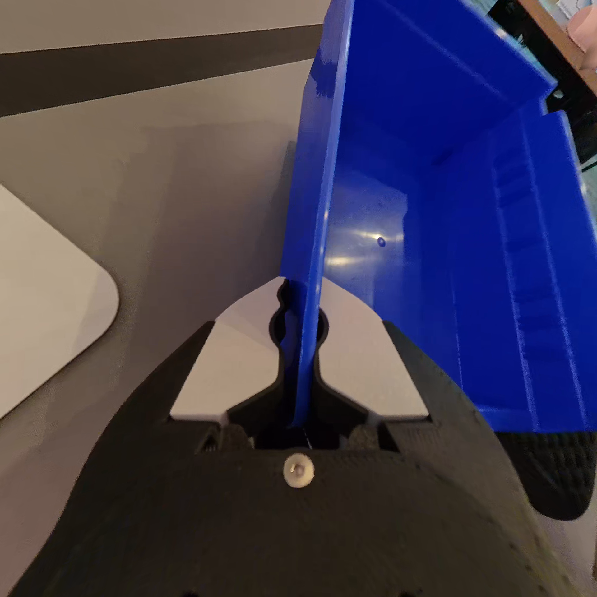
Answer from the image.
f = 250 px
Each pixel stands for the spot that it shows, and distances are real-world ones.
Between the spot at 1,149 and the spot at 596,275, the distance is 390 millimetres.
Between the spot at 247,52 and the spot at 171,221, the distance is 220 millimetres.
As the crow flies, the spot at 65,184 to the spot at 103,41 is 138 millimetres.
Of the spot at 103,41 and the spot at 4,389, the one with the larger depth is the spot at 103,41.
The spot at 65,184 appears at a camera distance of 160 millimetres.
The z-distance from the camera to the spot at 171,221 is 179 millimetres.
